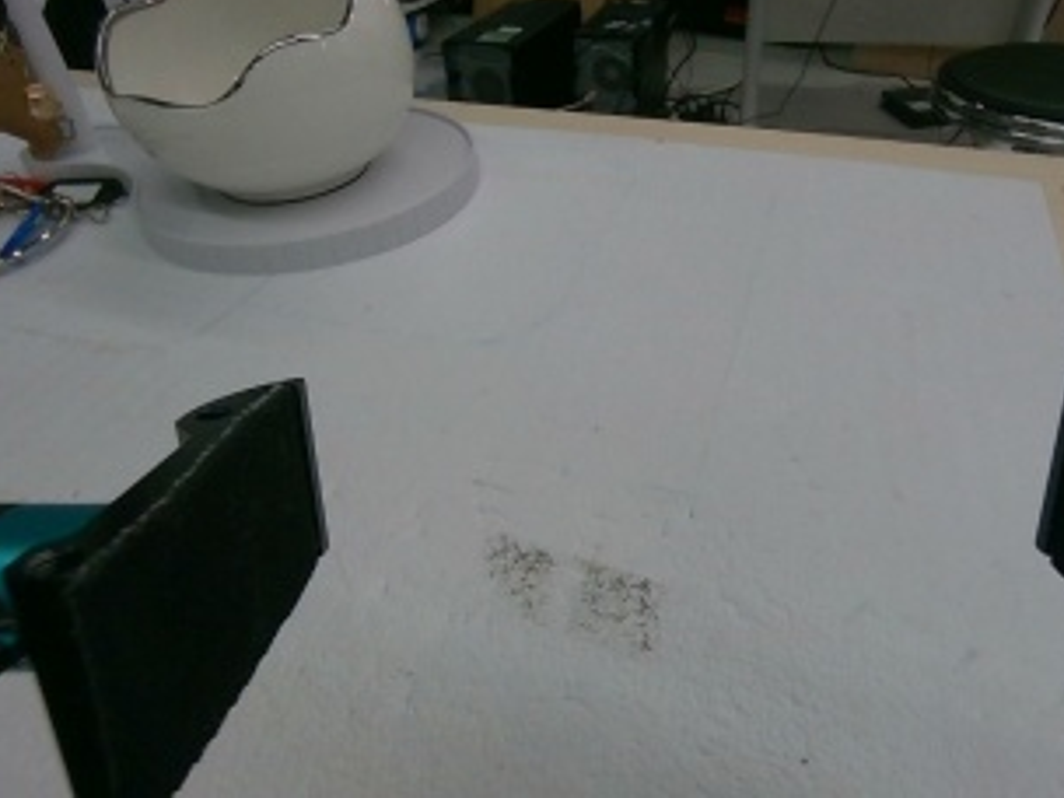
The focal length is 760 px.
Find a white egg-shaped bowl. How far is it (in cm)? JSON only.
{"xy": [257, 61], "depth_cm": 29.3}
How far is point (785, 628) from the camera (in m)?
0.192
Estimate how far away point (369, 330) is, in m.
0.296
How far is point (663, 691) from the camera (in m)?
0.180
